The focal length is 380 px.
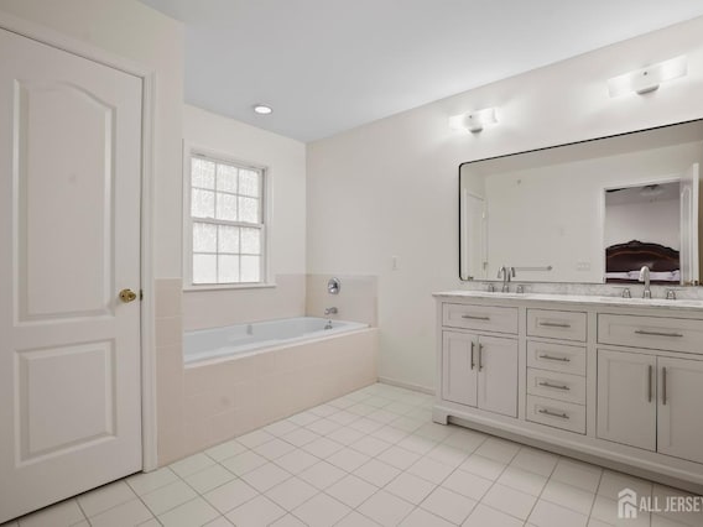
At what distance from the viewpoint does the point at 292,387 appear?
2.87 meters

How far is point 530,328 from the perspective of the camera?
2324 millimetres

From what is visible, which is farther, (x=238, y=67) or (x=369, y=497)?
(x=238, y=67)

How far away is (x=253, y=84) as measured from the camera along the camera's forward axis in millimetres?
2974

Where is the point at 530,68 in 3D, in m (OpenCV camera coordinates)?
(1.28, -1.39, 2.74)

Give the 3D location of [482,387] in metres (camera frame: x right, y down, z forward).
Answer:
(0.85, 0.81, 2.51)

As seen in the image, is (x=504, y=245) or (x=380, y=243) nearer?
(x=504, y=245)

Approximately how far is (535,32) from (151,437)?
320 cm

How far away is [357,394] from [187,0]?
2994mm

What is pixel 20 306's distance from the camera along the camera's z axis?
1.70 metres

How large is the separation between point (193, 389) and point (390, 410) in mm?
1466

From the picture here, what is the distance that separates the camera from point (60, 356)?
5.88 feet

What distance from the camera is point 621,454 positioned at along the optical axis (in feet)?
6.54

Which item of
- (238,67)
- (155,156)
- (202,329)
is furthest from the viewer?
(202,329)

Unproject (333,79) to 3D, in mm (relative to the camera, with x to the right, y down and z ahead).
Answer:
(-135, -1388, 2905)

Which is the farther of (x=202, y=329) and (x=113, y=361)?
(x=202, y=329)

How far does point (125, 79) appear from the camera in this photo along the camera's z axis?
201 centimetres

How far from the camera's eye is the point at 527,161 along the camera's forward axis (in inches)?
110

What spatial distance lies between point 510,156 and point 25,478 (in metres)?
3.36

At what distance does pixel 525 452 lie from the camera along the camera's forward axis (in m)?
2.28

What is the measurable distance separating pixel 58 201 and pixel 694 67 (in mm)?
3441

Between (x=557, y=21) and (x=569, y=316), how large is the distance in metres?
1.69

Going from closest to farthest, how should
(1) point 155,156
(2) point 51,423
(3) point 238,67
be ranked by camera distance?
(2) point 51,423 → (1) point 155,156 → (3) point 238,67
